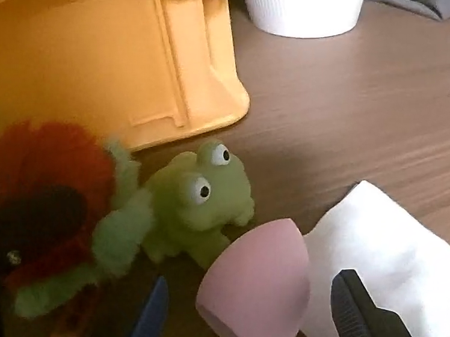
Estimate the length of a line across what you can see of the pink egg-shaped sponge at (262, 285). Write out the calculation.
Physical size ~ 3.6 cm
Edge pixels: (224, 251), (302, 321)
Size in pixels = sqrt((302 - 224)**2 + (321 - 251)**2) = 105 px
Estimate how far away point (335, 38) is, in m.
0.302
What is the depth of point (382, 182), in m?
0.183
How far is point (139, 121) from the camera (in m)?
0.205
